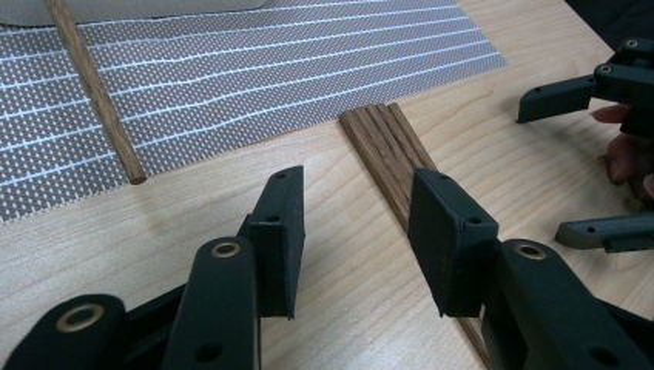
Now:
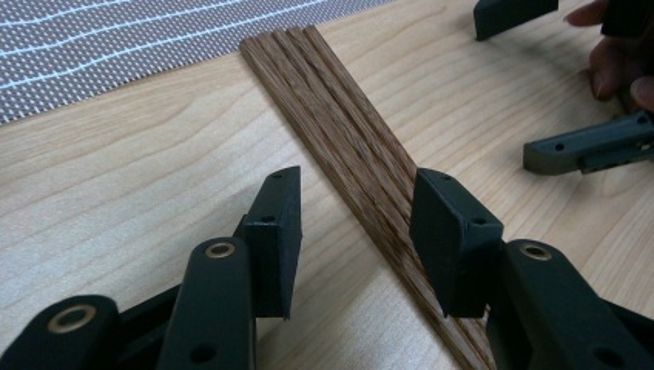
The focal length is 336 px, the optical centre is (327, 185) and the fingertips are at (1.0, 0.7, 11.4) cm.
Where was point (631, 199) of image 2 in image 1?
[640, 274]
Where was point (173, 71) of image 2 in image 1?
[289, 133]
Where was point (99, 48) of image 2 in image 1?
[236, 109]
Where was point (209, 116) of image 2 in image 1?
[316, 174]
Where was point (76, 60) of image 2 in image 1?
[218, 118]
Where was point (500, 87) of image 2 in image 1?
[536, 165]
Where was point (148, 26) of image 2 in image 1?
[270, 92]
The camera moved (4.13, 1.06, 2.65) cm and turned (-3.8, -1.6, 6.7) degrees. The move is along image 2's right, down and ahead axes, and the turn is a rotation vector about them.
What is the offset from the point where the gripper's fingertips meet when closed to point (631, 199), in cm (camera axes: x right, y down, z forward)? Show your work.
Match in image 1: (640, 274)
Lens distortion: small
With the camera's turn undone = (640, 274) rotated by (3.8, 1.6, -6.7) degrees = (661, 215)
Disparity in x = 661 - 631 = 30 px
Pixels from centre = 661 - 327 = 334 px
Depth = (focal length × move right - pixels from centre × move ahead) / disparity = (336 × 4.13 - 334 × 2.65) / 30 = (1387.68 - 885.1) / 30 = 502.58 / 30 = 16.8 cm
Right of the camera ≈ 15.4 cm
Down from the camera ≈ 0.7 cm
From the fingertips = (right, down, depth) - fingertips = (15.4, 0.7, 16.8) - (1.0, 0.7, 11.4) = (14.4, 0.0, 5.4) cm
Would the fingertips close on that exact spot? no
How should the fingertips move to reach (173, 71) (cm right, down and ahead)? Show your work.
Match in image 1: (289, 133)
Lens distortion: small
With the camera's turn undone = (289, 133) rotated by (3.8, 1.6, -6.7) degrees = (291, 114)
Disparity in x = 291 - 173 = 118 px
Pixels from centre = 291 - 327 = -36 px
Depth = (focal length × move right - pixels from centre × move ahead) / disparity = (336 × 4.13 - (-36) × 2.65) / 118 = (1387.68 - (-95.4)) / 118 = 1483.08 / 118 = 12.6 cm
Right of the camera = (x - centre x) × depth / focal length = (173 - 327) × 12.6 / 336 = -5.8 cm
Down from the camera = (y - centre y) × depth / focal length = (71 - 185) × 12.6 / 336 = -4.3 cm
From the fingertips = (right, down, depth) - fingertips = (-5.8, -4.3, 12.6) - (1.0, 0.7, 11.4) = (-6.8, -5.0, 1.2) cm
Would the fingertips close on that exact spot? no
